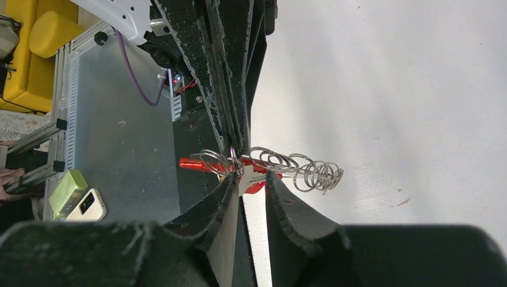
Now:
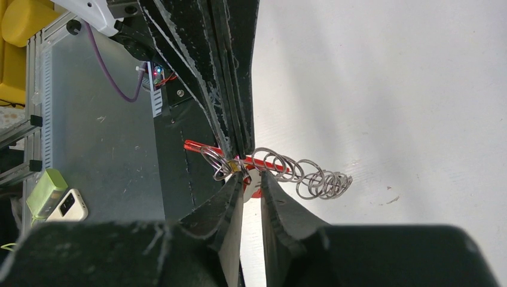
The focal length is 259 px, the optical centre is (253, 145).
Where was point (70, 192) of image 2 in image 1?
[90, 192]
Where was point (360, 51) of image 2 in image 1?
[371, 61]
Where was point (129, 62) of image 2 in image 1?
[151, 70]
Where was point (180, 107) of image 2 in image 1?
[198, 112]
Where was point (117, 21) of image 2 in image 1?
[147, 31]
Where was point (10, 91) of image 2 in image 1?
[33, 99]
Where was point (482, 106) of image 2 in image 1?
[490, 113]
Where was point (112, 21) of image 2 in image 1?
[142, 31]
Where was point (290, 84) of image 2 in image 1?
[304, 92]
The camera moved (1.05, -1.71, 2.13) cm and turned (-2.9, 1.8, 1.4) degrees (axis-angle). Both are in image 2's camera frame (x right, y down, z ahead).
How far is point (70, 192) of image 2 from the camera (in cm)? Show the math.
Same point in image 1: (90, 192)
Lens distortion: small
With the camera's turn undone = (90, 192) rotated by (2.9, -1.8, -1.4) degrees = (81, 183)
Disparity in x = 81 - 70 = 11 px
Pixels from centre = 81 - 253 = -172 px
Depth = (focal length * move right - pixels from centre * move ahead) / disparity = (259 * 1.05 - (-172) * 2.13) / 11 = (271.95 - (-366.36)) / 11 = 638.31 / 11 = 58.0 cm
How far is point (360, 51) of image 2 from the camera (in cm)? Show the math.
Same point in image 1: (371, 61)
Lens distortion: small
With the camera's turn undone = (371, 61) rotated by (2.9, -1.8, -1.4) degrees = (361, 45)
Disparity in y = 45 - 51 = -6 px, too small to triangulate
Estimated depth: about 38.1 cm
